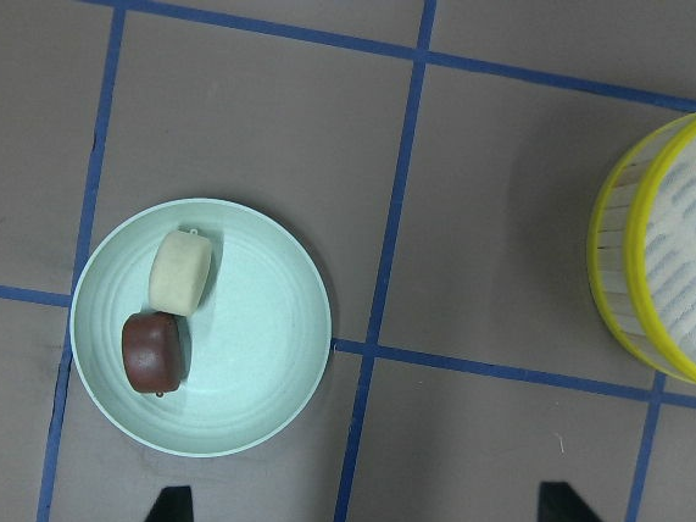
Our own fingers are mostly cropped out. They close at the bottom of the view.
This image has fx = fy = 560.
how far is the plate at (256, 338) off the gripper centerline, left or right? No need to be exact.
Left: 6 cm
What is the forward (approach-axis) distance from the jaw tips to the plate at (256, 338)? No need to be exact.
~30 cm
